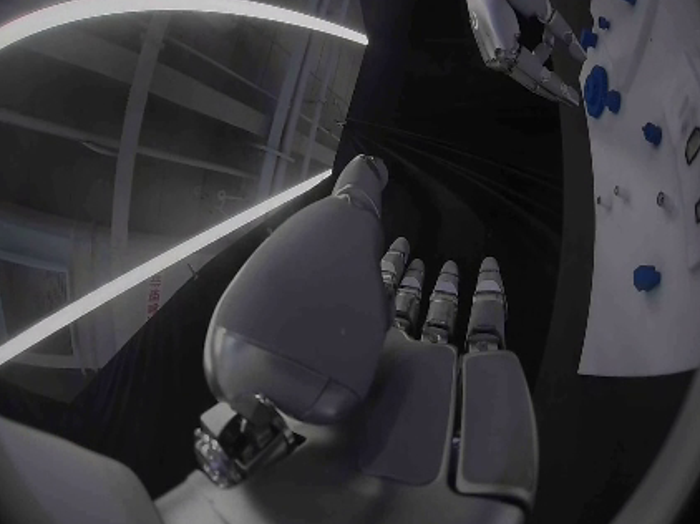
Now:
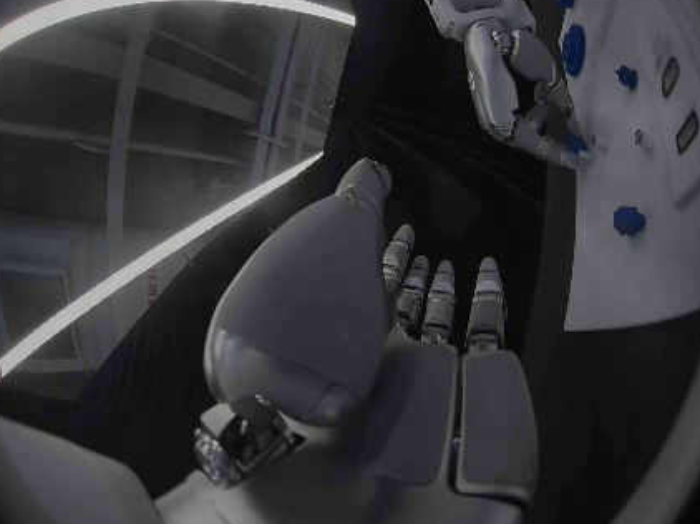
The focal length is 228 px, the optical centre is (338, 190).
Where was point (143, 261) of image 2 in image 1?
[147, 267]
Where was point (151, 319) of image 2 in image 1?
[153, 328]
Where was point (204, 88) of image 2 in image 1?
[215, 99]
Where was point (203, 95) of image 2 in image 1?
[213, 106]
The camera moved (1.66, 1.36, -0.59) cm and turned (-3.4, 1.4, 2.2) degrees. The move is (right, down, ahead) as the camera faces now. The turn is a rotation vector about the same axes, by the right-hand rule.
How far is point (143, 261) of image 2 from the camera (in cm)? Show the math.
In image 1: (147, 267)
Lens distortion: too large to triangulate
Depth ≈ 109.0 cm
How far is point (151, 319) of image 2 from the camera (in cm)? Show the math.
In image 1: (153, 328)
Lens distortion: too large to triangulate
Depth ≈ 66.1 cm
